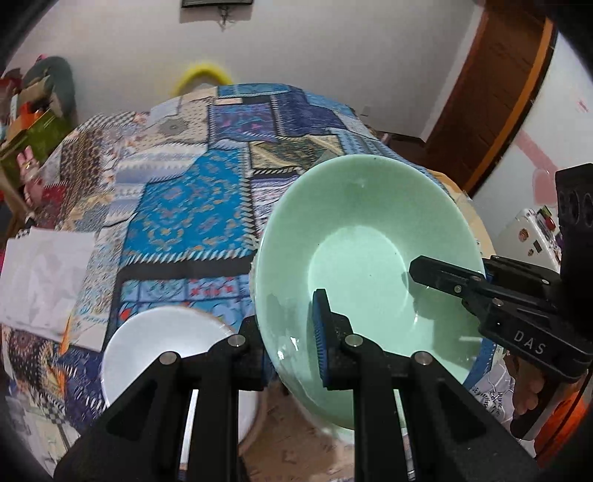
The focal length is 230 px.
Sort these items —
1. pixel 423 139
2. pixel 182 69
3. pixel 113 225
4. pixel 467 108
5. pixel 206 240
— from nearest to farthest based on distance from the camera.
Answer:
pixel 206 240 → pixel 113 225 → pixel 182 69 → pixel 467 108 → pixel 423 139

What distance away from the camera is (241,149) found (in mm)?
437

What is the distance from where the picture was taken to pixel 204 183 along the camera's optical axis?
14.18 inches

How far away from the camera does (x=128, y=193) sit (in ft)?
1.333

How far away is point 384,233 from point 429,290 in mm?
54

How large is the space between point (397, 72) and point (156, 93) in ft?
5.859

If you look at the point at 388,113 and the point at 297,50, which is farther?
the point at 388,113

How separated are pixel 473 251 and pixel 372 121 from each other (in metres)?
2.020

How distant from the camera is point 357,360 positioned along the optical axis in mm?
69

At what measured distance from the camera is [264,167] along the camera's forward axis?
0.408 meters

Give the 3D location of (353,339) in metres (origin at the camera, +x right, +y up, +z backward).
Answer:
(0.021, -0.037, -0.077)

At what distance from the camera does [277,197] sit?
361 millimetres

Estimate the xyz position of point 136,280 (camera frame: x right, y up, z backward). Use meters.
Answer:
(-0.205, -0.052, -0.236)

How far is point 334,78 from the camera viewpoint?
1.324 meters

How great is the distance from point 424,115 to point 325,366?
252.2 cm

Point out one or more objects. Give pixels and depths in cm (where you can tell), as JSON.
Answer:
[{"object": "patchwork bedspread", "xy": [185, 208], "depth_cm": 32.1}, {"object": "white bowl", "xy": [156, 345]}]

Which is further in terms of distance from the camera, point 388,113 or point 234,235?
point 388,113

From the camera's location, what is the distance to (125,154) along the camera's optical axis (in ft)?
1.694
